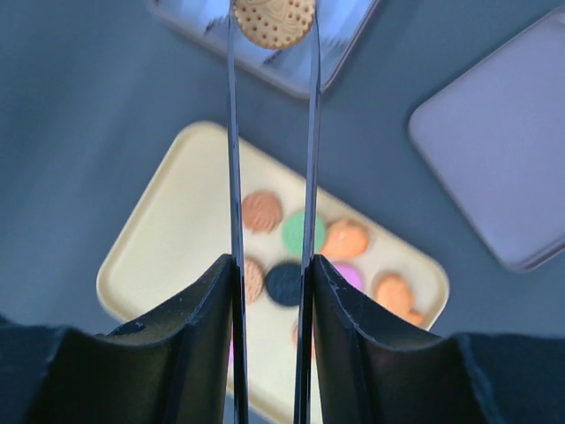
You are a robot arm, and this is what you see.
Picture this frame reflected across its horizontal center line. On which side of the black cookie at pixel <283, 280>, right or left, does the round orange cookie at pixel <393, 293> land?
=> right
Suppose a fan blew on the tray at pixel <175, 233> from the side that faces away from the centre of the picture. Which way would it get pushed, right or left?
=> right
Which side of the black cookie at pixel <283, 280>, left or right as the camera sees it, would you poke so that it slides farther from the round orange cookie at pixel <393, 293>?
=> right
